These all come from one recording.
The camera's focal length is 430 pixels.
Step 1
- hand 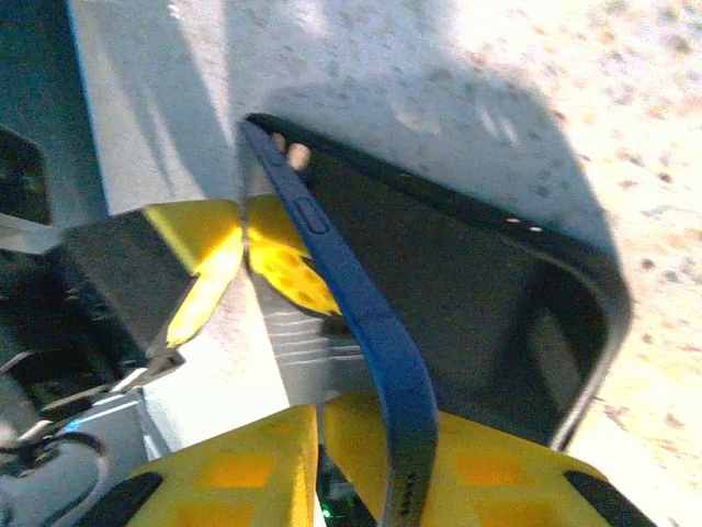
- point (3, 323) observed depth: 5.5 inches
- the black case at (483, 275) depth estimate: 3.9 inches
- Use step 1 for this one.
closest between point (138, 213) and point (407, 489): Point (407, 489)
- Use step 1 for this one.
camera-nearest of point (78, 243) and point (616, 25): Point (616, 25)
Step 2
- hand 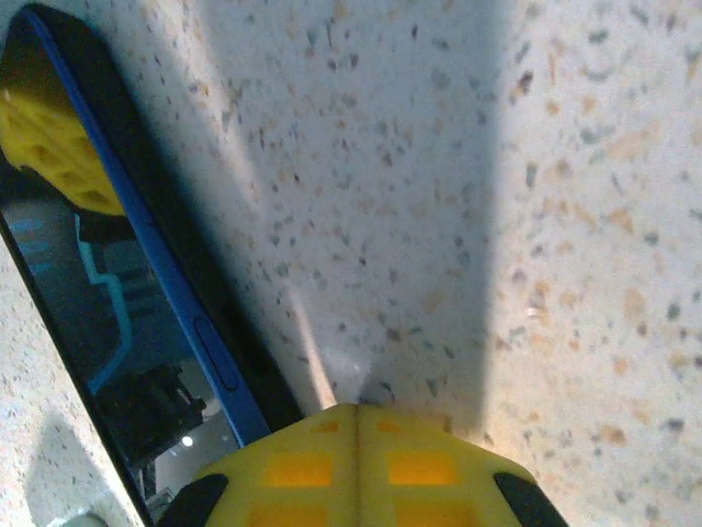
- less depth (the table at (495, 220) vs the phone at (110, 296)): The table
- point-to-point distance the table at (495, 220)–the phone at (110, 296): 4.3 inches
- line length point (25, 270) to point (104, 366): 1.8 inches
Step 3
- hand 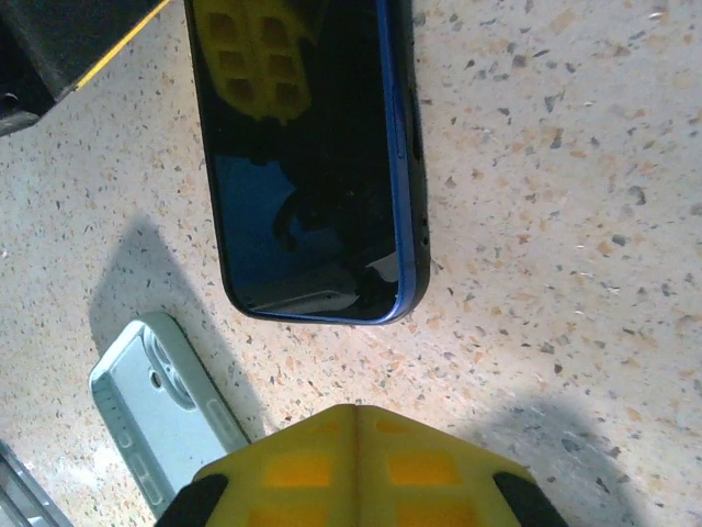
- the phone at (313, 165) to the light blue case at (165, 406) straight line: 5.3 inches
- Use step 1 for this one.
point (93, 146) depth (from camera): 21.6 inches
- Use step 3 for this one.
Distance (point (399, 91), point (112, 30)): 2.7 inches
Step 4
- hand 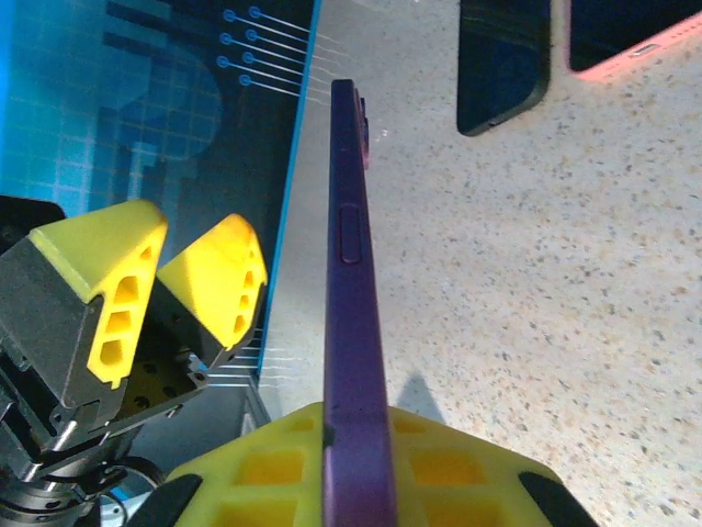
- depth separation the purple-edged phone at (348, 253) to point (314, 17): 25.3 inches
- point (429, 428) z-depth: 3.1 inches
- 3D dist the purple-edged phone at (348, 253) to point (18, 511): 8.2 inches
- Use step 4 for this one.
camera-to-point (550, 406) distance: 8.4 inches
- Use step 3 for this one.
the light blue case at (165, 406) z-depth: 7.5 inches
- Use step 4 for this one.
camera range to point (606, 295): 7.6 inches
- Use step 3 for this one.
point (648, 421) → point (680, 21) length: 3.5 inches
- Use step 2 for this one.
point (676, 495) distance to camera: 2.7 inches
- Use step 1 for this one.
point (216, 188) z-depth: 9.2 inches
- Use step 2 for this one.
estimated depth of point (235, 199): 3.9 inches
